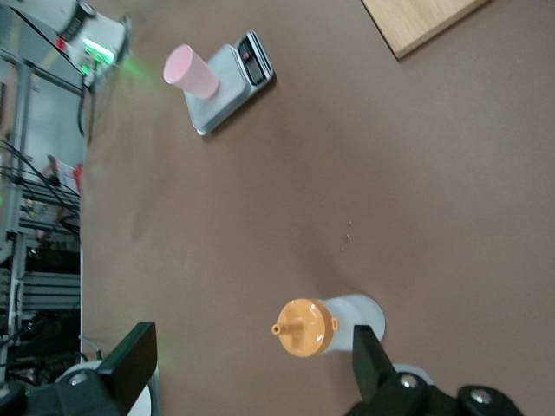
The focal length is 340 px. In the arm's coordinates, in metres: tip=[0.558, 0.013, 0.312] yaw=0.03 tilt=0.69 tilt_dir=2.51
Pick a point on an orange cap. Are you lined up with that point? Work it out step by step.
Orange cap: pixel (305, 327)
Spot straight below the gripper: (408, 314)
Error right in the picture ≈ -0.058 m
Error up in the picture ≈ -0.006 m
Picture right, in the arm's axes = (cos(yaw), sin(yaw)) = (cos(0.03), sin(0.03)) = (1.000, 0.030)
Picture up, in the arm's axes = (-sin(yaw), cos(yaw)) = (-0.030, 1.000)
Move = error right × picture right + error up × picture up = -0.058 × (1.000, 0.030) + (-0.006) × (-0.030, 1.000) = (-0.058, -0.008) m
Target = tip + move = (0.558, 0.013) + (-0.058, -0.008) = (0.500, 0.005) m
Length of the move = √((-0.058)² + (-0.008)²) = 0.059 m
Lined up (within 0.02 m)? 0.059 ≥ 0.02, so no
